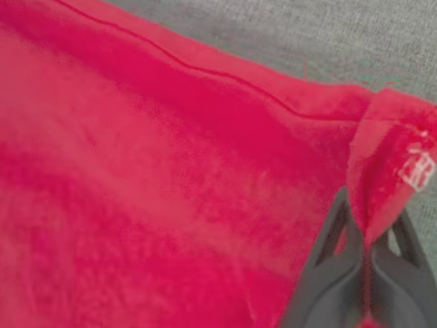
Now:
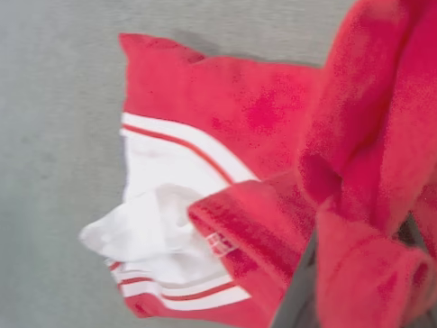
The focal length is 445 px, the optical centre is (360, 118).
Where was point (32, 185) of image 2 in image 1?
out of view
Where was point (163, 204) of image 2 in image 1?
out of view
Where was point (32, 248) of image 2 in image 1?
out of view
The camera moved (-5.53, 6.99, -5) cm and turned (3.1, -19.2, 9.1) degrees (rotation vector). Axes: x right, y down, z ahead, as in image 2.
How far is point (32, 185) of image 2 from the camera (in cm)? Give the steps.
Match in image 1: out of view, so can't triangulate
Depth by eye: about 37.2 cm
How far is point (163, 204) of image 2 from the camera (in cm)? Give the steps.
Match in image 1: out of view, so can't triangulate
Depth by eye: about 25.6 cm
